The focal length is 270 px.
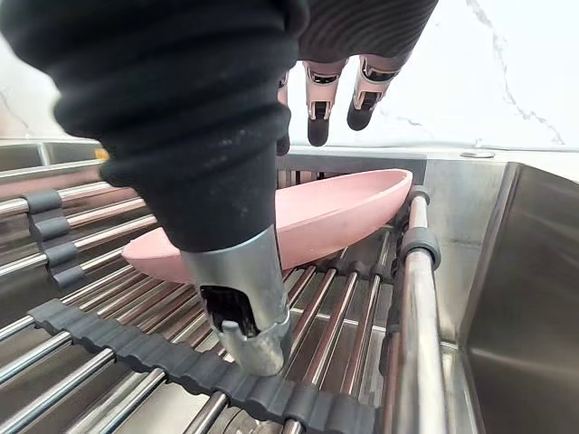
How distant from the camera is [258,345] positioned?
0.289 feet

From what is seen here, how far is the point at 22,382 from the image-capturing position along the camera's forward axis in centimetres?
12.8

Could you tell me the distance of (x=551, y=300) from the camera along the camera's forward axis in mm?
173

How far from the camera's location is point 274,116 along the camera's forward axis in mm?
56

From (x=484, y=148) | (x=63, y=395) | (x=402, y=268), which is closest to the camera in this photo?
(x=402, y=268)

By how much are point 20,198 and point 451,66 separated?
18.23 inches

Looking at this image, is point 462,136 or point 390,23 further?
point 462,136

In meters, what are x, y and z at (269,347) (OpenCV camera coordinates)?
(-0.005, 0.039, 0.089)

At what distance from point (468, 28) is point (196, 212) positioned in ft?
1.433

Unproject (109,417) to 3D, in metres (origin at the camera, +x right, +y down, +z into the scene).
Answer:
(-0.079, 0.086, 0.122)

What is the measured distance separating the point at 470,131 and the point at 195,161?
408mm

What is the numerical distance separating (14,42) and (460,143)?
0.426 metres

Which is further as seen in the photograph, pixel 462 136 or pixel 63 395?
pixel 462 136

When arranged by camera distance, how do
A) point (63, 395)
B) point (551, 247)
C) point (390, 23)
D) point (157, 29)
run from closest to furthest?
point (157, 29) < point (390, 23) < point (63, 395) < point (551, 247)

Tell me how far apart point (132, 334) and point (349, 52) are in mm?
158

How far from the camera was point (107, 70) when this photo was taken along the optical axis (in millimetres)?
40

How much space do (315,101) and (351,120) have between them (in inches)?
1.24

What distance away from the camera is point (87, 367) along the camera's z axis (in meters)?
0.130

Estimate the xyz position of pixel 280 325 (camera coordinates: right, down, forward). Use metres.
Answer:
(-0.001, 0.032, 0.090)

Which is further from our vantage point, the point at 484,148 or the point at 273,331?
the point at 484,148

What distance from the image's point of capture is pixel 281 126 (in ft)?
0.197

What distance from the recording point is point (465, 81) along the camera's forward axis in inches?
13.55

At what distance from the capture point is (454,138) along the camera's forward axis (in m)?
0.361
